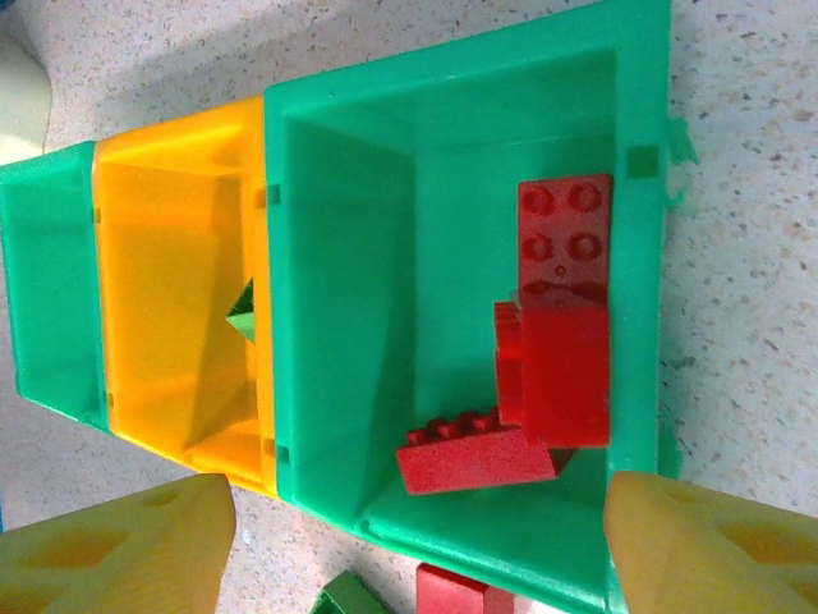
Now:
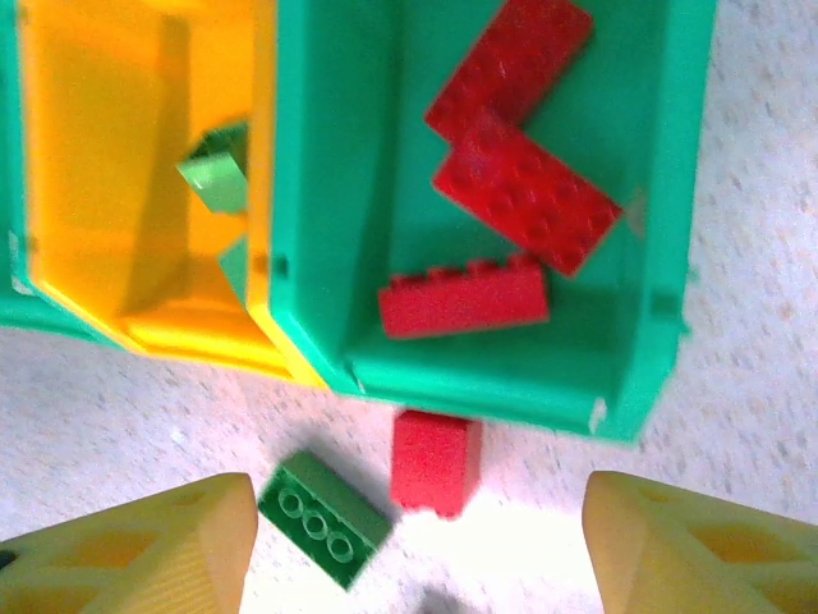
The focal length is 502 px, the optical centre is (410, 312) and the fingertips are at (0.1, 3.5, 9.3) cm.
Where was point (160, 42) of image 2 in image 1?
[213, 202]
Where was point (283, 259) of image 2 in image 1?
[285, 449]
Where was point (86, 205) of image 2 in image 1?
[149, 360]
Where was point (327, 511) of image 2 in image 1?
out of view
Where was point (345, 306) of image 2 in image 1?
[361, 466]
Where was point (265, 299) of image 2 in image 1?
[273, 481]
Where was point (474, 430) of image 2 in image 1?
[494, 595]
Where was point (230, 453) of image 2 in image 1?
[290, 561]
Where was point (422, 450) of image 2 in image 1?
[443, 606]
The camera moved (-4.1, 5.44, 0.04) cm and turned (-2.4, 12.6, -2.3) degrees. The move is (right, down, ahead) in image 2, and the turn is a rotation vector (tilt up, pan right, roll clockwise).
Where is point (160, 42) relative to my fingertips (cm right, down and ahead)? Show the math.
Same point in image 1: (213, 202)
Lens distortion: small
Without the rotation = (213, 202) rotated by (2.4, -12.6, 2.3) degrees = (74, 153)
Shift in y = 153 - 42 = 111 px
Pixels from centre = 153 - 312 = -159 px
Depth = (focal length × move down - pixels from centre × move ahead) / shift = (502 × 5.44 - (-159) × 0.04) / 111 = (2730.88 - (-6.36)) / 111 = 2737.24 / 111 = 24.7 cm
Right of the camera ≈ -12.5 cm
Down from the camera ≈ -13.4 cm
Offset = (right, down, depth) - fingertips = (-12.5, -13.4, 24.7) - (0.1, 3.5, 9.3) = (-12.6, -16.9, 15.4) cm
Between the fingers? no
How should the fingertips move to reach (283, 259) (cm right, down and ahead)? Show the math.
Same point in image 1: (285, 449)
Lens distortion: small
Without the rotation = (285, 449) rotated by (2.4, -12.6, 2.3) degrees = (155, 429)
Shift in y = 429 - 259 = 170 px
Pixels from centre = 429 - 312 = 117 px
Depth = (focal length × move down - pixels from centre × move ahead) / shift = (502 × 5.44 - 117 × 0.04) / 170 = (2730.88 - 4.68) / 170 = 2726.2 / 170 = 16.0 cm
Right of the camera = (x - centre x) × depth / focal length = (283 - 410) × 16.0 / 502 = -4.0 cm
Down from the camera = (y - centre y) × depth / focal length = (259 - 312) × 16.0 / 502 = -1.7 cm
Offset = (right, down, depth) - fingertips = (-4.0, -1.7, 16.0) - (0.1, 3.5, 9.3) = (-4.1, -5.2, 6.7) cm
Between the fingers? no
